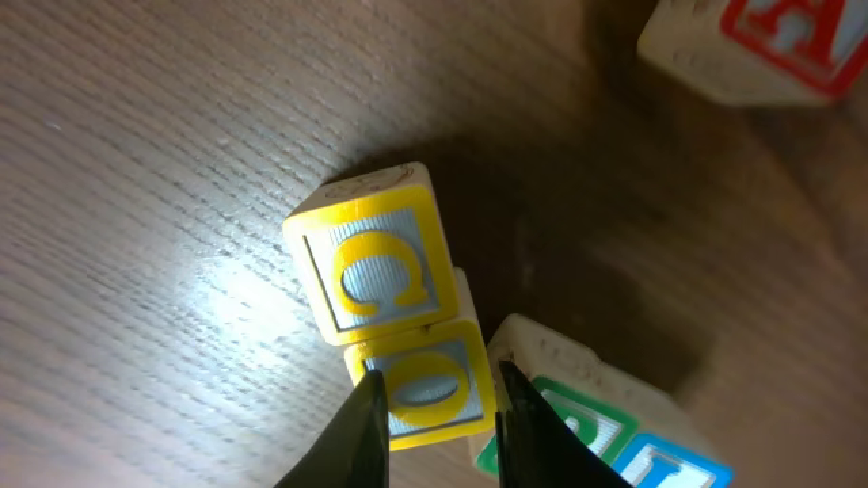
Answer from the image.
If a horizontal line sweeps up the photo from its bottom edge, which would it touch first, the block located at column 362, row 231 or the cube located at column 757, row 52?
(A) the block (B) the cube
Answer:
(A)
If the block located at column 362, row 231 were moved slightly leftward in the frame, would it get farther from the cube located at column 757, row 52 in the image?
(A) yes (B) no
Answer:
(A)
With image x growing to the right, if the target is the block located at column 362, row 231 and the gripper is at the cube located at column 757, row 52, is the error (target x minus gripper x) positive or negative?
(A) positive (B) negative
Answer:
(B)
